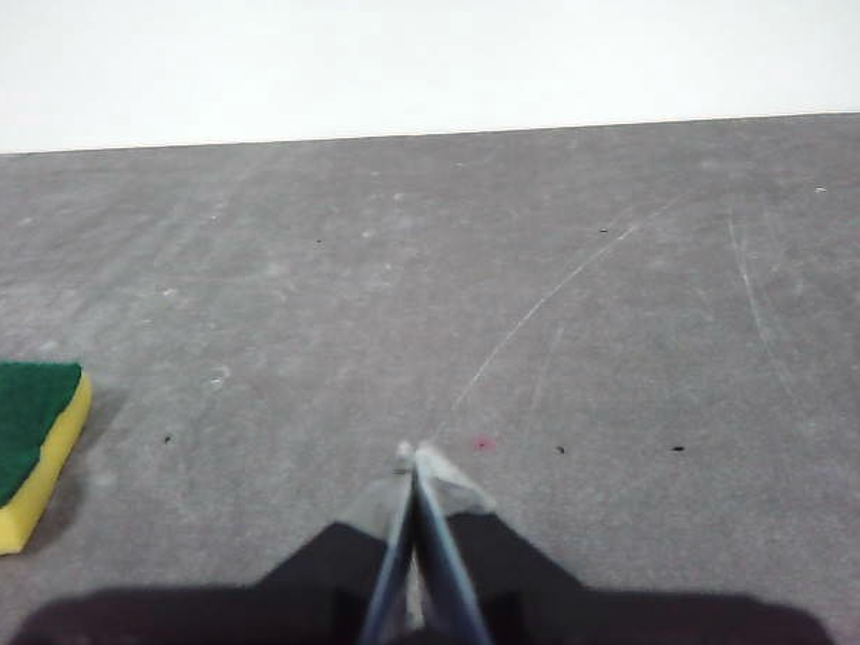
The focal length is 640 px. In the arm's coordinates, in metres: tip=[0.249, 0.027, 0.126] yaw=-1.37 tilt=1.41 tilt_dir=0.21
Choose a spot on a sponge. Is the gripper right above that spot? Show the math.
Sponge: at (4, 453)
Where the gripper would land: below the picture
Offset right in the picture: about -0.180 m
Offset up in the picture: about 0.113 m
Picture right, in the arm's axes = (cos(yaw), sin(yaw)) = (cos(-1.37), sin(-1.37)) = (0.199, -0.980)
Picture up, in the arm's axes = (-sin(yaw), cos(yaw)) = (0.980, 0.199)
Move = offset right * picture right + offset up * picture up = -0.180 * (0.199, -0.980) + 0.113 * (0.980, 0.199) = (0.075, 0.199) m
Target = tip + move = (0.249, 0.027) + (0.075, 0.199) = (0.324, 0.226) m
Length of the move = sqrt(0.075^2 + 0.199^2) = 0.213 m
Lined up (within 0.02 m)? 0.213 >= 0.02, so no
